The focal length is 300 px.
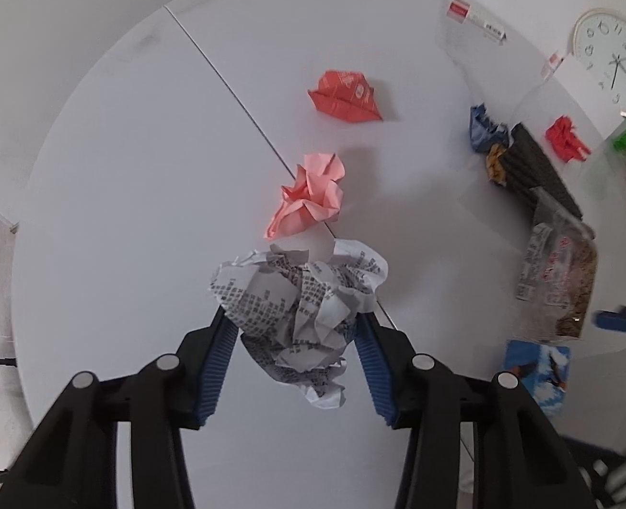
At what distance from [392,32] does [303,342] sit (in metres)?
0.388

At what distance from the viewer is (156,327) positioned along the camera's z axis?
142 mm

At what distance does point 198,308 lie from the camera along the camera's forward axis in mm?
150

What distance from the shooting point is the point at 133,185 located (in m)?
0.167

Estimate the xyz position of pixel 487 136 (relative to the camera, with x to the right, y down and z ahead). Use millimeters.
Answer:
(154, -100, 209)

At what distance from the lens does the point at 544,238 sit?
17.1 cm

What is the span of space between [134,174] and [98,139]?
5.9 cm

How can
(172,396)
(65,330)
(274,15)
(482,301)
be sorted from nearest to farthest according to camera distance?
(172,396)
(65,330)
(482,301)
(274,15)

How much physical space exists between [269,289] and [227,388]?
0.079 metres

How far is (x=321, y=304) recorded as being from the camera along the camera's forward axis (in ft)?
0.300

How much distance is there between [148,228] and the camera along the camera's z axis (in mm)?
159

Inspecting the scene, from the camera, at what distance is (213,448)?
0.125 meters

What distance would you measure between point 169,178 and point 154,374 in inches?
5.60

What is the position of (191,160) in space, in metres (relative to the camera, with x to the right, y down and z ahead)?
(-0.082, -0.063, 0.180)

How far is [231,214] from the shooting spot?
6.77 inches

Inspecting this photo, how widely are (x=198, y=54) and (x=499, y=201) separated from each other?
0.310 meters

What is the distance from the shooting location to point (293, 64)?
9.15 inches

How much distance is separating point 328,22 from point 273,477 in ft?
1.411

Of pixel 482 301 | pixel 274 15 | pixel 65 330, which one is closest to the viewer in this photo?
pixel 65 330

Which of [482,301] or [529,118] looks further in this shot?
[529,118]

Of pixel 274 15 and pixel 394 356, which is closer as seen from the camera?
pixel 394 356

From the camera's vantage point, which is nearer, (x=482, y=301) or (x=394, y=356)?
(x=394, y=356)

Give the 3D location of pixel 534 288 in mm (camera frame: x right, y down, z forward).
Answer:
(182, 31, 190)
